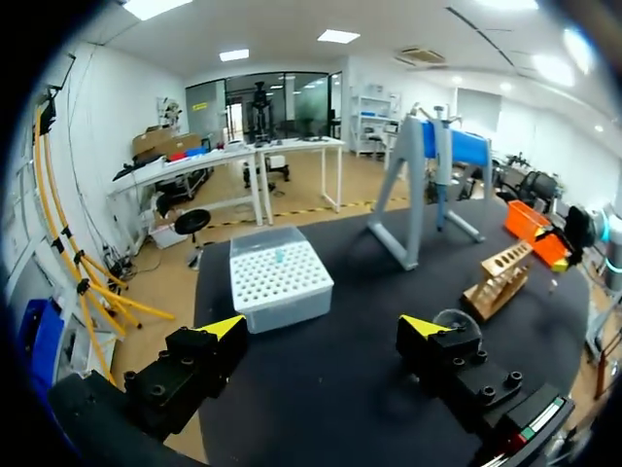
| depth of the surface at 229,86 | 382.9 cm |
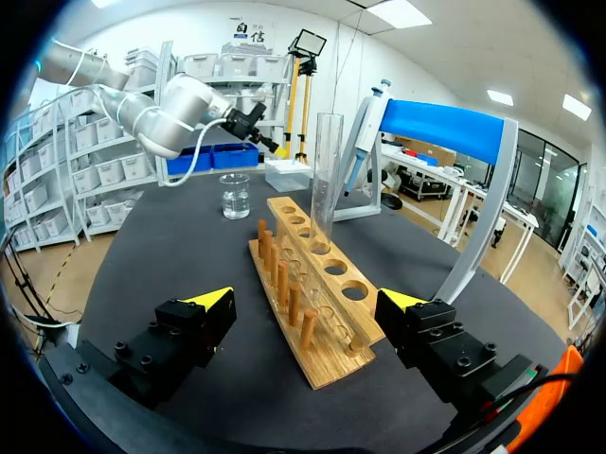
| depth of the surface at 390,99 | 28.5 cm |
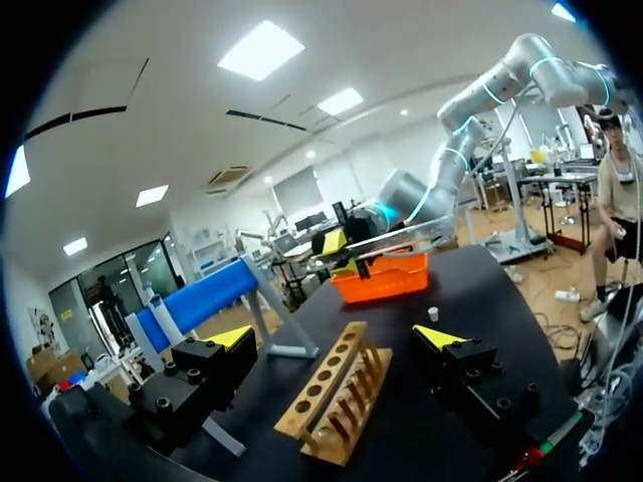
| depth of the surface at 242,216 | 542.1 cm |
